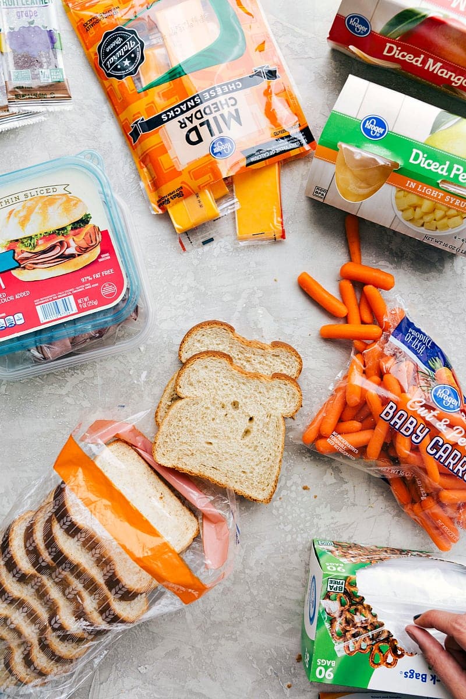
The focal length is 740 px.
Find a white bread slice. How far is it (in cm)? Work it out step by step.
Pixel: (228, 426)
Opposite edges: (189, 360), (271, 498)
Apparent size = sqrt((271 - 189)^2 + (498 - 360)^2) = 161 px
Actual size: about 13.8 cm
Depth = focal length * actual size / apparent size = 740 * 13.8 / 161 = 63.4 cm
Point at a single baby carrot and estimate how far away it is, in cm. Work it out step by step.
Pixel: (351, 332)
Opposite edges: (321, 331), (381, 332)
Apparent size = sqrt((381 - 321)^2 + (332 - 331)^2) = 60 px
Actual size: about 5.3 cm
Depth = focal length * actual size / apparent size = 740 * 5.3 / 60 = 65.4 cm
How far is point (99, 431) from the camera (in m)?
0.631
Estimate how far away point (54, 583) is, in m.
0.571
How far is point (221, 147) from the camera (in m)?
0.645
